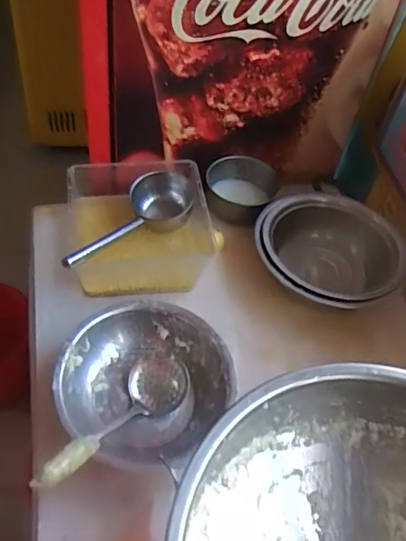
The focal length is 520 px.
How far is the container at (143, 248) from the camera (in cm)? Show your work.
Edges: (70, 241), (222, 240)
Physical size ≈ 34.8 cm
Size in pixels = sqrt((222 - 70)^2 + (241 - 240)^2) = 152 px
Depth = focal length * physical size / size in pixels = 520 * 34.8 / 152 = 119.1 cm
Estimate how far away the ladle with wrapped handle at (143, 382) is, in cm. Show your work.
Edges: (30, 481), (191, 392)
Physical size ≈ 30.7 cm
Size in pixels = sqrt((191 - 30)^2 + (481 - 392)^2) = 184 px
Depth = focal length * physical size / size in pixels = 520 * 30.7 / 184 = 86.8 cm
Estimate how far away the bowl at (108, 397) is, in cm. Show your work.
Edges: (52, 384), (236, 384)
Physical size ≈ 33.4 cm
Size in pixels = 236 - 52 = 184 px
Depth = focal length * physical size / size in pixels = 520 * 33.4 / 184 = 94.4 cm
